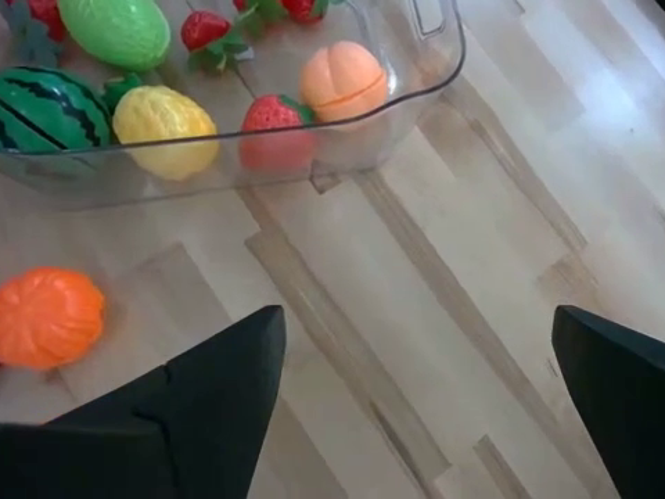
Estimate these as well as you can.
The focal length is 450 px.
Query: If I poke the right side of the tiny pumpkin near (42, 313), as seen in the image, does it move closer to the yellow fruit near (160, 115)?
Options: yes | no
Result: no
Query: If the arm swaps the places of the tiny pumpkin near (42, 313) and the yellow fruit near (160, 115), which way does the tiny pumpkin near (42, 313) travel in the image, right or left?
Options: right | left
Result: right
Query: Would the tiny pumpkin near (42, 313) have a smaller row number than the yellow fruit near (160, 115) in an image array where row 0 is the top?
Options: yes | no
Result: no
